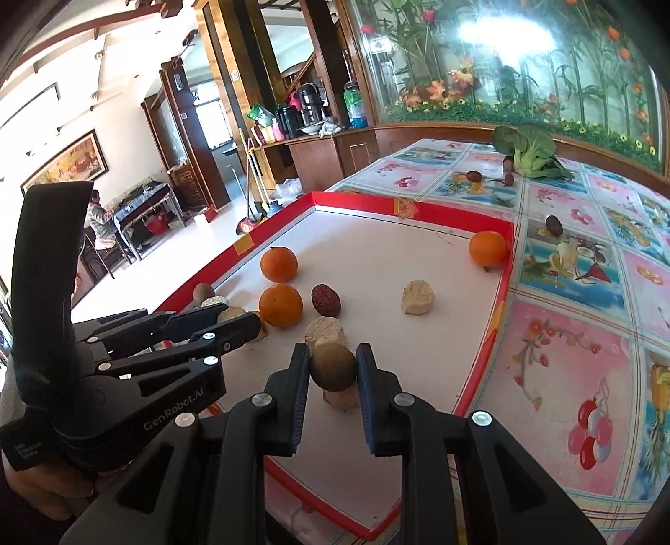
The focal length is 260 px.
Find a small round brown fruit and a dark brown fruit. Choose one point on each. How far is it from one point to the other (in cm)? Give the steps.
Small round brown fruit: pixel (333, 367), depth: about 11.0 cm
Dark brown fruit: pixel (326, 303), depth: about 18.4 cm
Gap in the image plane: about 2.3 cm
Depth gap = 18.4 - 11.0 = 7.4 cm
Total distance = sqrt(gap in the image plane^2 + depth gap^2) = sqrt(2.3^2 + 7.4^2) = 7.7 cm
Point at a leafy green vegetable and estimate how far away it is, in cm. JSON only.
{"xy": [531, 146], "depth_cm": 29.8}
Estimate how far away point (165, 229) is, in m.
3.28
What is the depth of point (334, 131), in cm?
132.6
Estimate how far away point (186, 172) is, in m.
3.19
